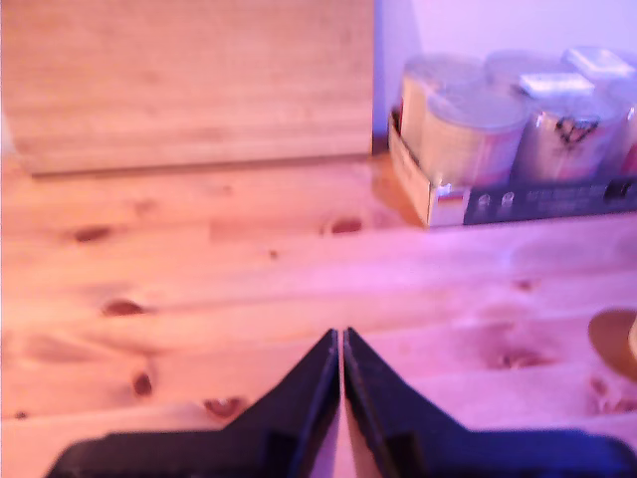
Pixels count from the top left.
Operator: Quick one: depth of the spot at [553, 251]?
Robot: 0.492 m
Operator: Is the spot at [93, 164] more remote from the camera than the spot at [481, 364]? Return a boolean.
Robot: true
Operator: Estimate the camera's range to the spot at [457, 142].
Robot: 0.461 m
Operator: Next, the distance between the spot at [553, 251] and the spot at [258, 176].
Robot: 0.380 m
